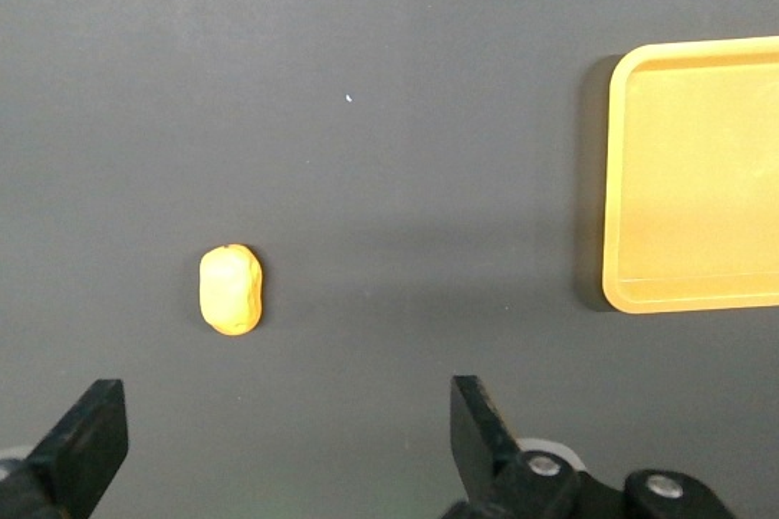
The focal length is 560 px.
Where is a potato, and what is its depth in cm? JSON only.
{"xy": [230, 291], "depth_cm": 52.9}
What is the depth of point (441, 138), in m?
0.546
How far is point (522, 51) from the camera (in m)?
0.529
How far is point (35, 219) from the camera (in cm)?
56.6
